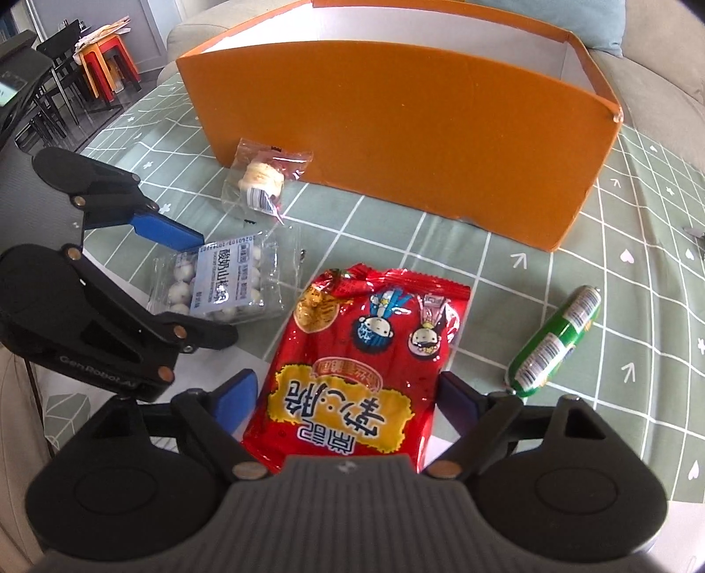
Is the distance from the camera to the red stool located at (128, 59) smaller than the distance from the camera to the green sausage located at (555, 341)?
no
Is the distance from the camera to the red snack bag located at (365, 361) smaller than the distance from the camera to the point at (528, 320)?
yes
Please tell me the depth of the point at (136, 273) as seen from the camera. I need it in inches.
8.7 inches
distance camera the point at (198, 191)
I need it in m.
0.259 metres
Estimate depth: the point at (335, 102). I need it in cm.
16.9 centimetres
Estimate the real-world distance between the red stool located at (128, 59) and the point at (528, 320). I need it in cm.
266.3 centimetres
